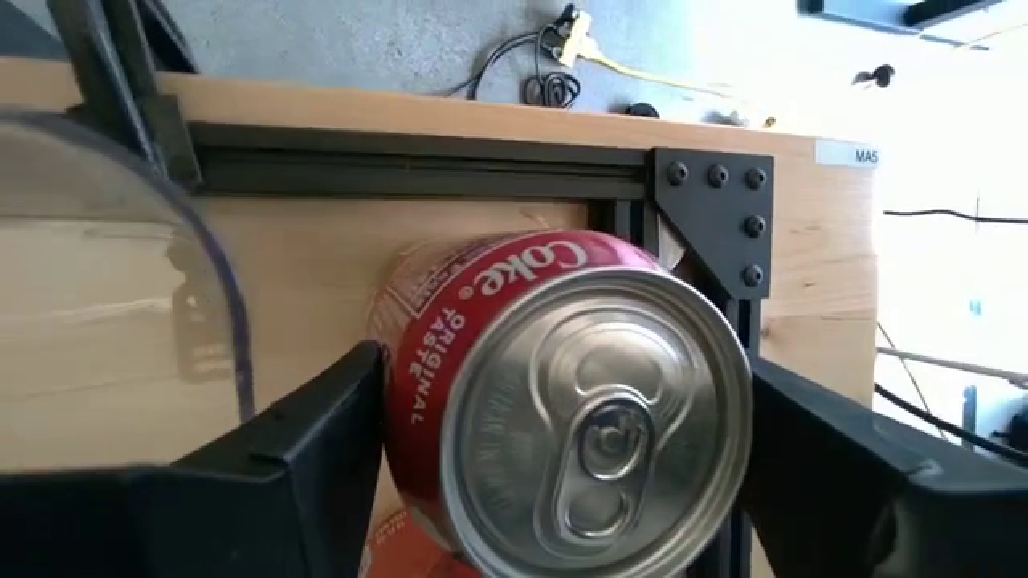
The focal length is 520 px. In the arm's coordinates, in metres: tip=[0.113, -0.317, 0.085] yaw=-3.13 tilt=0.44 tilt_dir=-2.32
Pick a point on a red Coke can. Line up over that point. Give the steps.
Red Coke can: pixel (546, 370)
Going straight down, the gripper lands at: (563, 378)
Offset right in the image ≈ -0.013 m
Offset up in the image ≈ 0.007 m
Image right, in the arm's axes = (cos(yaw), sin(yaw)) = (cos(-3.13), sin(-3.13)) = (-1.000, -0.012)
Image up, in the arm's axes = (-sin(yaw), cos(yaw)) = (0.012, -1.000)
Move = offset right · image right + offset up · image up = -0.013 · (-1.000, -0.012) + 0.007 · (0.012, -1.000) = (0.013, -0.007) m
Goal = tip + move = (0.113, -0.317) + (0.013, -0.007) = (0.126, -0.324) m
Length of the move = √(0.013² + (-0.007)²) = 0.015 m
Lined up before the move (within 0.02 m)? 0.015 < 0.02, so yes
